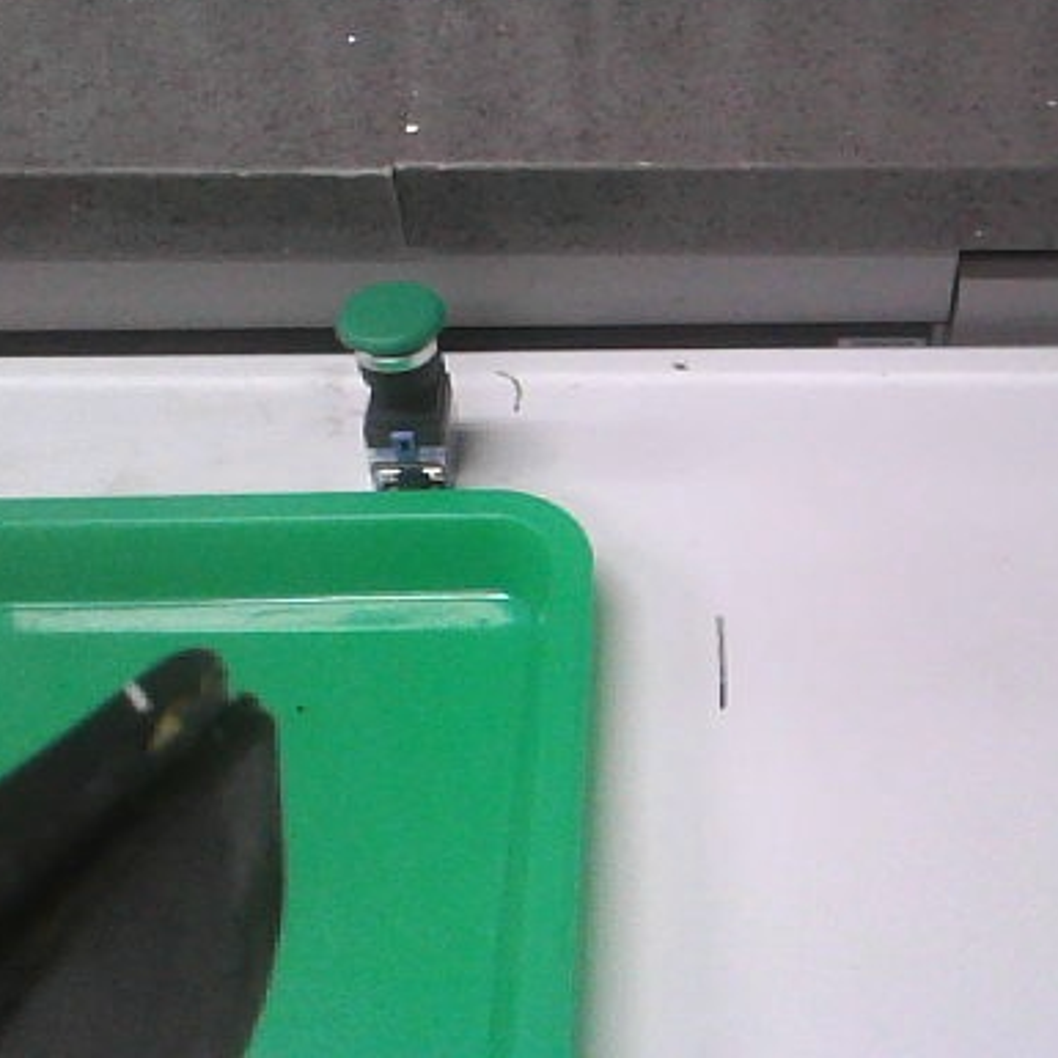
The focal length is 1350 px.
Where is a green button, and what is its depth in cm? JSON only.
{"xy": [394, 317], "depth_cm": 47.9}
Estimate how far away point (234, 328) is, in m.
0.58
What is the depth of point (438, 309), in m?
0.48
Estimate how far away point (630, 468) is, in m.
0.53
